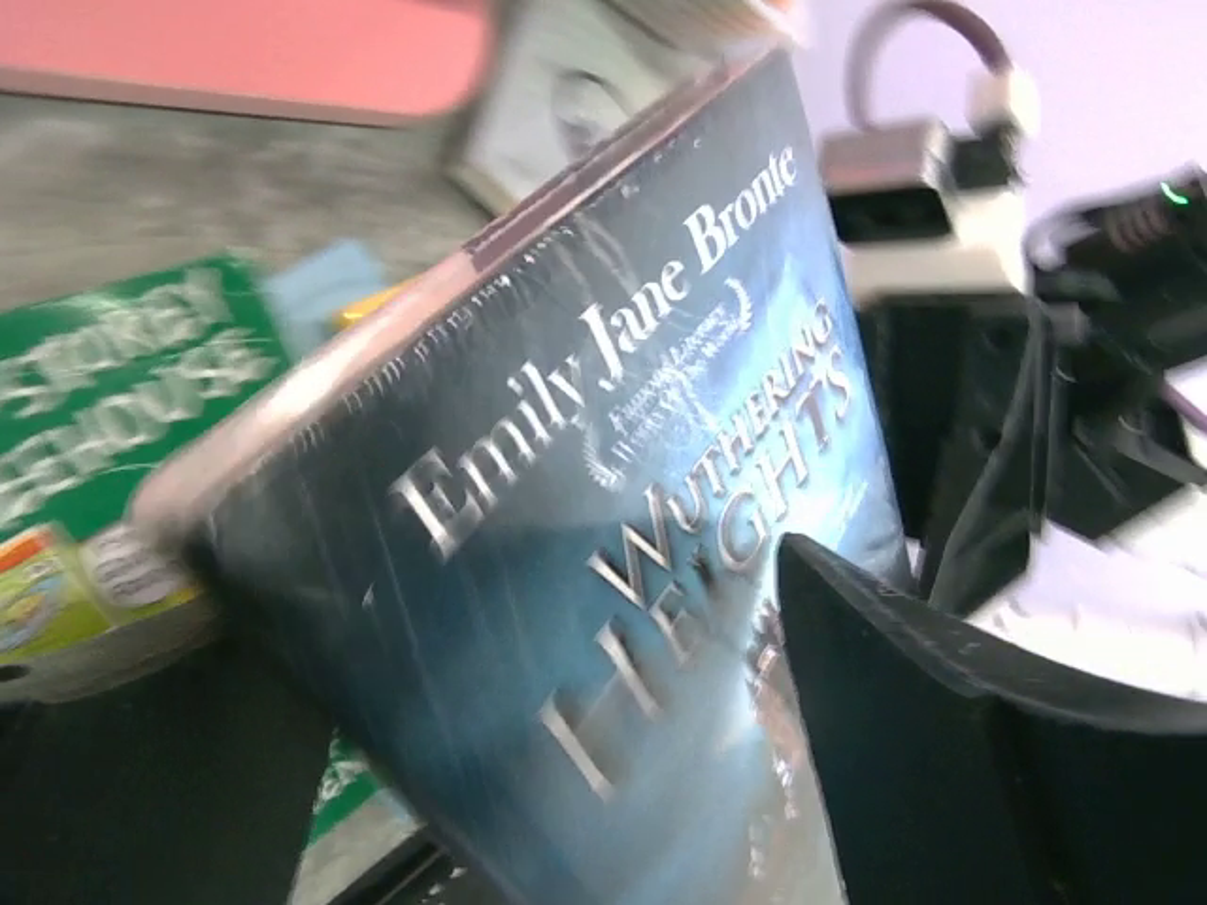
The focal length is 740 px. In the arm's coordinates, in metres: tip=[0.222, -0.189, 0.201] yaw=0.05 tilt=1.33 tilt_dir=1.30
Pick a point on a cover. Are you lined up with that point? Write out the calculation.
Cover: pixel (623, 510)
Where the gripper would land if lowered vertically: (571, 544)
Error right in the image ≈ -0.012 m, ignoring height (the point only appears right of the landing spot because of the viewpoint)
Error up in the image ≈ 0.002 m
Image right, in the arm's axes = (cos(yaw), sin(yaw)) = (cos(0.05), sin(0.05)) = (0.999, 0.050)
Image up, in the arm's axes = (-sin(yaw), cos(yaw)) = (-0.050, 0.999)
Move = error right · image right + error up · image up = -0.012 · (0.999, 0.050) + 0.002 · (-0.050, 0.999) = (-0.012, 0.001) m
New position = tip + move = (0.222, -0.189) + (-0.012, 0.001) = (0.210, -0.188) m
Distance to move = √((-0.012)² + 0.001²) = 0.012 m
Lined up (within 0.02 m)? 0.012 < 0.02, so yes
